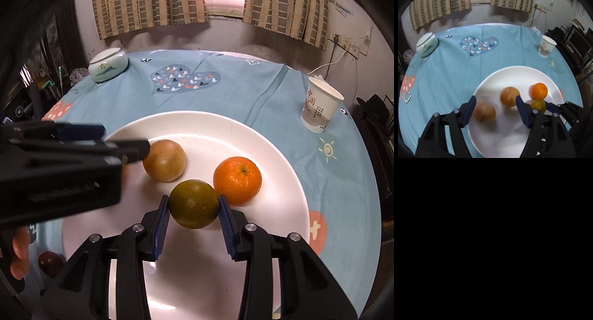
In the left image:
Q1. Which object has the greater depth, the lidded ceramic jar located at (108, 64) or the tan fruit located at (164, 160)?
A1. lidded ceramic jar

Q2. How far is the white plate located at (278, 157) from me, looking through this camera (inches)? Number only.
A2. 5.7

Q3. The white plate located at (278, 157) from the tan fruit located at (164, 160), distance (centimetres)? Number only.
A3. 11.9

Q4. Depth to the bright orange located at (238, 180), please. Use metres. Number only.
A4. 0.124

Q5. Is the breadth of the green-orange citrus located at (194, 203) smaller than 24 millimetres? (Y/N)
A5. N.

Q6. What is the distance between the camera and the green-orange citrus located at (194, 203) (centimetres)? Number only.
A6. 10.0

